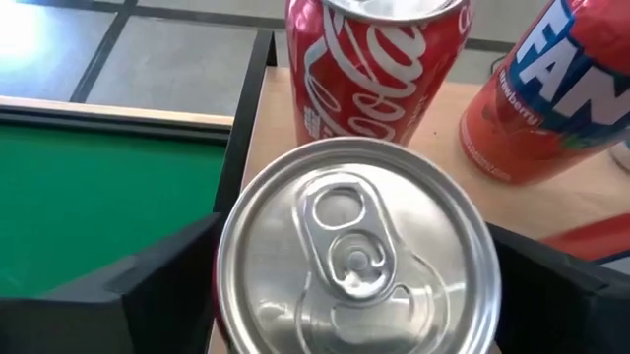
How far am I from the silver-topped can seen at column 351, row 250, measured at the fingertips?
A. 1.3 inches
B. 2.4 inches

A

